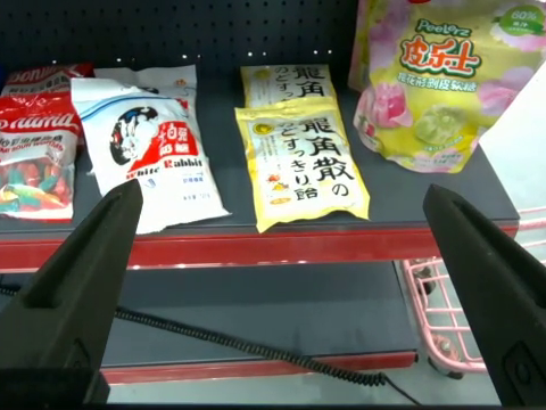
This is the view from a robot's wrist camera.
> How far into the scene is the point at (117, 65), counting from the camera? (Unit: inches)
18 in.
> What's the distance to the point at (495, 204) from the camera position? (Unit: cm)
38 cm.
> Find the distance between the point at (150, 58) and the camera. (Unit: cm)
47 cm.
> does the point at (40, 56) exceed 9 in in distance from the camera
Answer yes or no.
Yes.
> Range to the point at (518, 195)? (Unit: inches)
36 in.
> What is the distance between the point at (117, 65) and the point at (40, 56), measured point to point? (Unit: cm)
9 cm.
